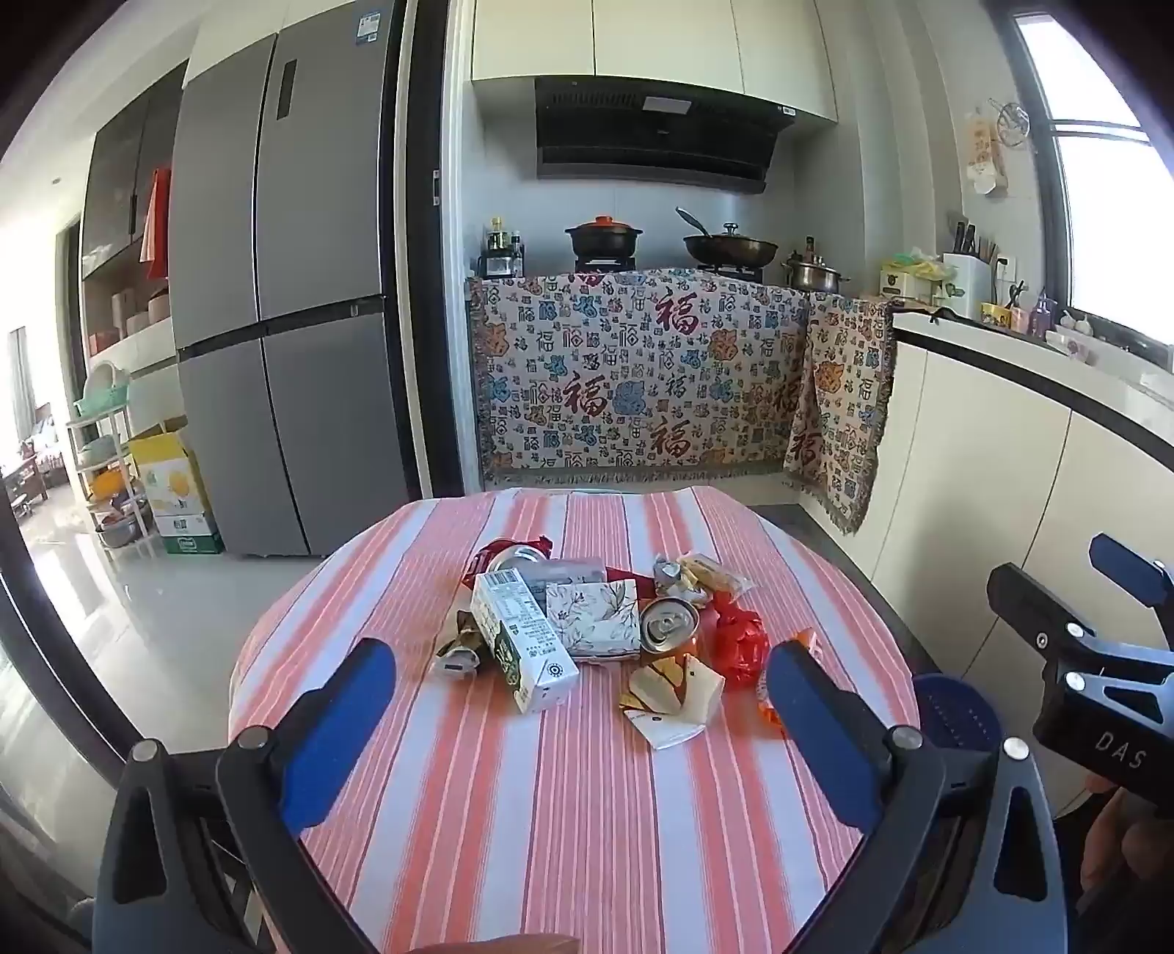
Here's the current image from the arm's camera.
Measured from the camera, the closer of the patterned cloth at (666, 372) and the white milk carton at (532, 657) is the white milk carton.
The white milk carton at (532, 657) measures 0.05 m across.
